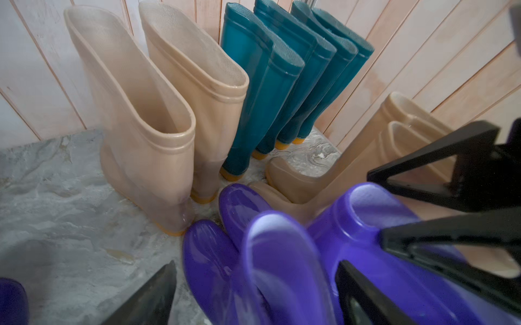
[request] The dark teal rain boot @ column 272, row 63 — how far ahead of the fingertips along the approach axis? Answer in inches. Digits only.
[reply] 7.8
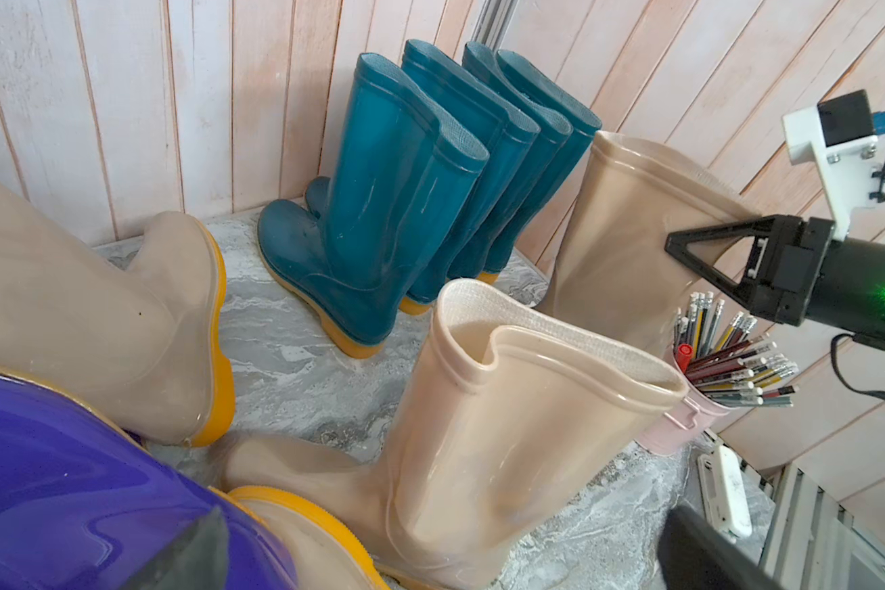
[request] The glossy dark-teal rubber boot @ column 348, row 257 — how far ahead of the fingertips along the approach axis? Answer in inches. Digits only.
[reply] 14.3
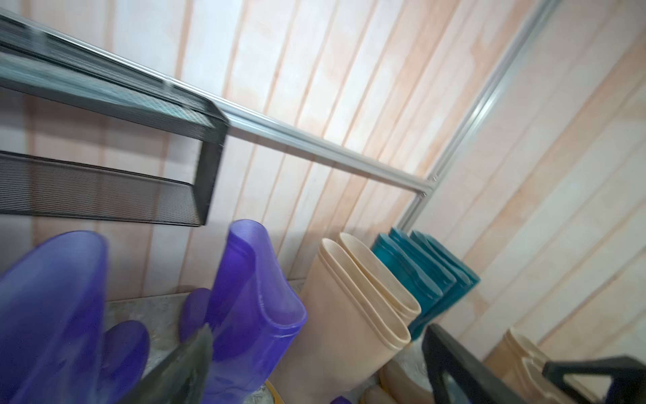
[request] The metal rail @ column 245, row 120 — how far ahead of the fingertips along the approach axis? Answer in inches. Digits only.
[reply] 12.7
